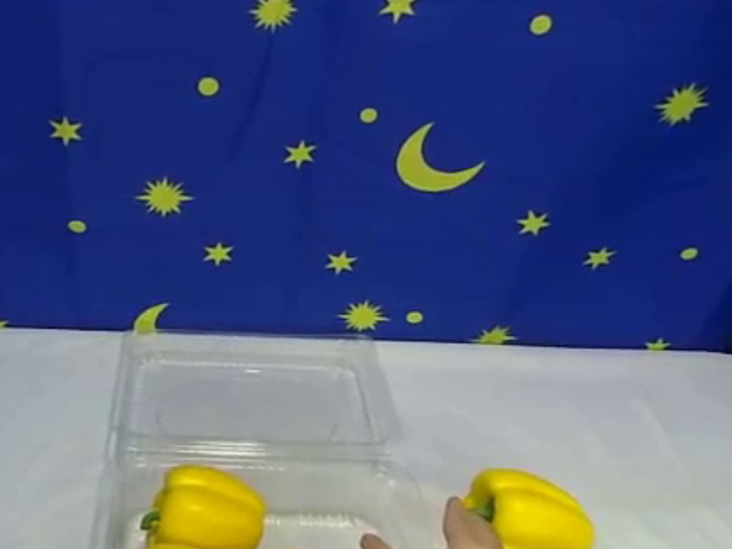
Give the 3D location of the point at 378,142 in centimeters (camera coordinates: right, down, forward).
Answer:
(0.8, -11.7, 69.4)

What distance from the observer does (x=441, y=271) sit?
788 millimetres

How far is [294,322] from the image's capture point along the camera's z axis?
80.0 cm

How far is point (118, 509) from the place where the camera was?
0.588 m

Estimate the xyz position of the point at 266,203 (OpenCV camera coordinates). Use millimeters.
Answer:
(-84, -67, 714)

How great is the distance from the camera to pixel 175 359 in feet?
2.465

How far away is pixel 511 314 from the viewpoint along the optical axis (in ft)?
2.737

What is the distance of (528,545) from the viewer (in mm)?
607

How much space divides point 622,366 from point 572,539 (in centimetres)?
27.1

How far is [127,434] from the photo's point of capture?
675 mm

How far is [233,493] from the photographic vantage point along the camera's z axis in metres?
0.573

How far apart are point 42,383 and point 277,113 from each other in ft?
1.078

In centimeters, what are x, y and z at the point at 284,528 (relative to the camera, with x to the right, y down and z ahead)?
(-6.0, 21.1, 62.8)

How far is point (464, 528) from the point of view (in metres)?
0.497
